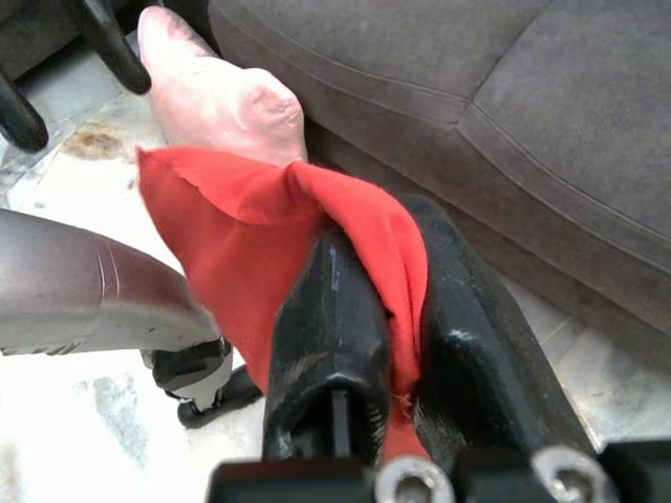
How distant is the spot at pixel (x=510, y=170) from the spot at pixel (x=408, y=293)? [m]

0.489 meters

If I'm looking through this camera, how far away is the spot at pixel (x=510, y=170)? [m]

0.498 meters

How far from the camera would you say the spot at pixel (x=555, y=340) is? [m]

0.762 meters

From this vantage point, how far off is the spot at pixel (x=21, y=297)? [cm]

24.5 centimeters

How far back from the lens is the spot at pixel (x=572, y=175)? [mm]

464 millimeters

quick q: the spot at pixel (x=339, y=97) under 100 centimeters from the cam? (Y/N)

Y

